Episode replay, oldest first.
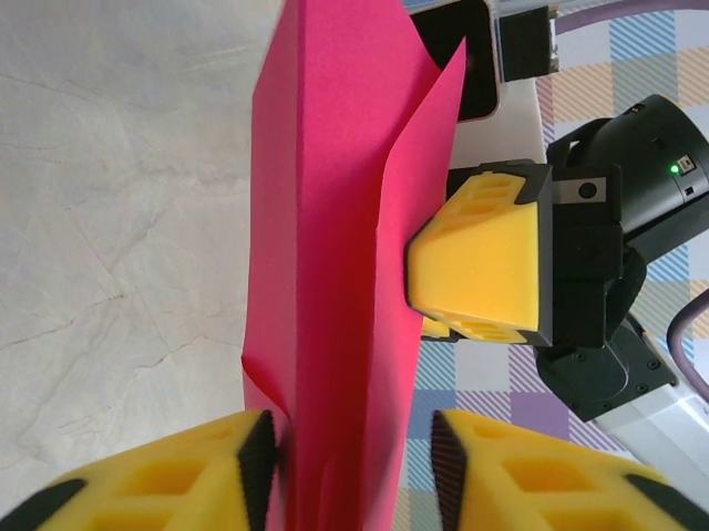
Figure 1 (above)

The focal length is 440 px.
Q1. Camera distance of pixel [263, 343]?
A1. 4.2 inches.

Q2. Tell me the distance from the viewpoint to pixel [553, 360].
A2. Estimated at 9.4 inches.

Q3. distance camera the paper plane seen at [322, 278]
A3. Approximately 3.4 inches.

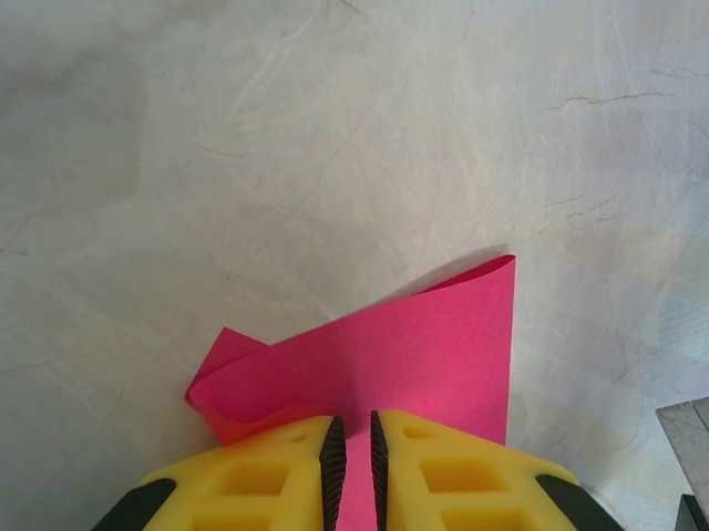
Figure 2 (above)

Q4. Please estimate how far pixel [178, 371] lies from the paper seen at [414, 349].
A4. About 2.0 inches apart.

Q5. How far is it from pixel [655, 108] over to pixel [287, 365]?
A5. 5.6 inches or so.

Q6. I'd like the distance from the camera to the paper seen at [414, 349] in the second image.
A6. Its depth is about 3.9 inches.

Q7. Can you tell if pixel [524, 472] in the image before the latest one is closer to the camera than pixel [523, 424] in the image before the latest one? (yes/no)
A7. yes

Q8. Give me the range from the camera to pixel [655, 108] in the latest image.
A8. Pixel [655, 108] in the latest image sits about 5.5 inches away.

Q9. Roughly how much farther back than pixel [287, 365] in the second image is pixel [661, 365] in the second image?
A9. Pixel [661, 365] in the second image sits 5.0 inches further back.

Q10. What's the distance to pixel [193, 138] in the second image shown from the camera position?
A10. That's 2.4 inches.

